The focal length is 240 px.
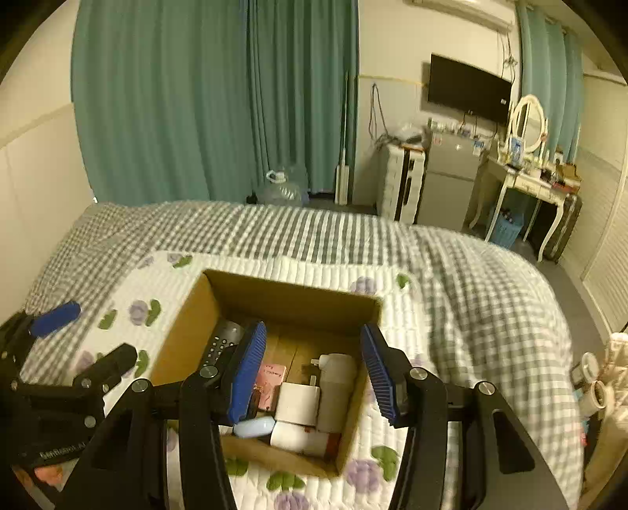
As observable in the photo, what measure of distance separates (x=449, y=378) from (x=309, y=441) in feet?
0.65

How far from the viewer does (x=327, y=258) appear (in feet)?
1.46

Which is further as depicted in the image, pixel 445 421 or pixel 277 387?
pixel 277 387

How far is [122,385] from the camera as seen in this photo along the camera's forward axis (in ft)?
0.82

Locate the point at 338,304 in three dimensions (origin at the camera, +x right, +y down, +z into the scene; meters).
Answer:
(0.028, 0.047, 0.273)

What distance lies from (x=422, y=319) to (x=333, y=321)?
14.8 centimetres

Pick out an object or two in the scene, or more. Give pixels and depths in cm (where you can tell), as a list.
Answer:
- open cardboard box (291,298): 28.8 cm
- white dressing table (526,184)
- small fridge (448,181): 147.1 cm
- white charger (297,402): 25.3 cm
- grey checked cover (451,283): 36.8 cm
- black remote (220,345)

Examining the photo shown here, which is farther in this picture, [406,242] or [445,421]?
[406,242]

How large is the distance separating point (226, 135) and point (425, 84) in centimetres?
161.4

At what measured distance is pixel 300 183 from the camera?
6.311ft

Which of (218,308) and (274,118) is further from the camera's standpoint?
(274,118)

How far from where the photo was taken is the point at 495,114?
1.26 metres

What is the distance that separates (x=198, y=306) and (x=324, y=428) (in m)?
0.22

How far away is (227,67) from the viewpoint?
129.8cm

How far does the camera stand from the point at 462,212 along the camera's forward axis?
62.34 inches

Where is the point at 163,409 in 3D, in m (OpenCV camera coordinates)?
(-0.052, 0.051, 0.061)

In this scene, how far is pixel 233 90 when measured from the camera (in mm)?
1478

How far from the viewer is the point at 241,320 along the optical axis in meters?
0.35
